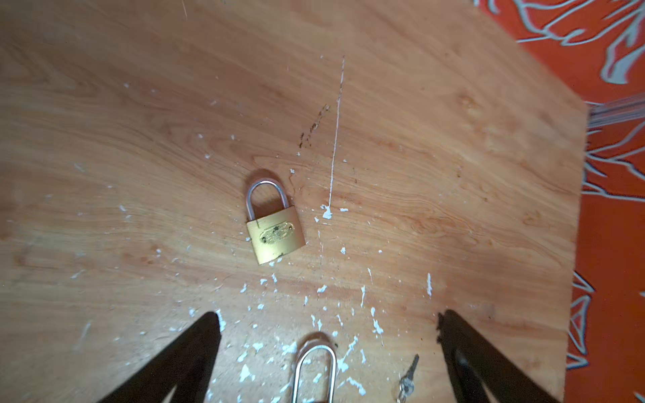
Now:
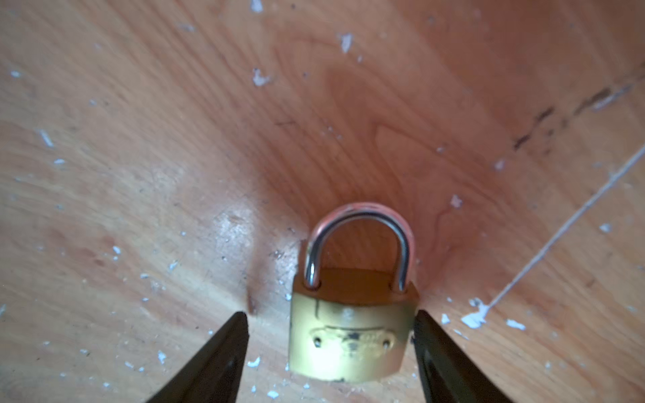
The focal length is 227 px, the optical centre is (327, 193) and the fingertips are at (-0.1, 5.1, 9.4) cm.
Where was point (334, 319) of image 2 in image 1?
[266, 223]
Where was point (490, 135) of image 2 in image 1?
[290, 146]
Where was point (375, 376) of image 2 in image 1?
[292, 246]
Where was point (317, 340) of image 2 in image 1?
[263, 238]
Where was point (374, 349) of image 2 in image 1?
[287, 232]
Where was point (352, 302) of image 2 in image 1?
[268, 214]
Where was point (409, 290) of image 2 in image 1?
[290, 205]
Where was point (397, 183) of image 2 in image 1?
[269, 172]
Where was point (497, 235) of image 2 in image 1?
[313, 177]
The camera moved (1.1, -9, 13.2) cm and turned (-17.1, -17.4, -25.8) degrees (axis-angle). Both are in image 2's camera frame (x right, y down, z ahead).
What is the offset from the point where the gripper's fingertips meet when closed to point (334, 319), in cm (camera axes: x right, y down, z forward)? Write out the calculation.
Match in image 1: (266, 223)
Lens distortion: small
Corrected for the turn = (266, 223) rotated by (17.1, 17.4, 25.8) degrees = (342, 143)
Shift in y = 143 - 319 = -176 px
Pixels from centre = 143 - 193 = -50 px
Depth = (focal length × move down - pixels from centre × move ahead) / shift = (227 × (-9) - (-50) × 13.2) / (-176) = (-2043 - (-660)) / (-176) = -1383 / (-176) = 7.9 cm
Right of the camera ≈ 0.2 cm
Down from the camera ≈ 4.1 cm
Offset = (right, down, depth) - fingertips = (0.2, 4.1, 7.9) - (-0.1, 5.1, 9.4) = (0.3, -1.0, -1.5) cm
If I closed now, would that point be between the fingertips? maybe
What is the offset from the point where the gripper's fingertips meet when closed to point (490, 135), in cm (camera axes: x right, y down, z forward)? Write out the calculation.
Match in image 1: (290, 146)
Lens distortion: small, but non-square pixels can throw off triangulation
Depth ≈ 7.7 cm
Right of the camera ≈ 5.5 cm
Down from the camera ≈ -1.8 cm
Offset = (right, down, depth) - fingertips = (5.5, -1.8, 7.7) - (-0.1, 5.1, 9.4) = (5.6, -6.9, -1.7) cm
If I closed now, would that point be between the fingertips? no
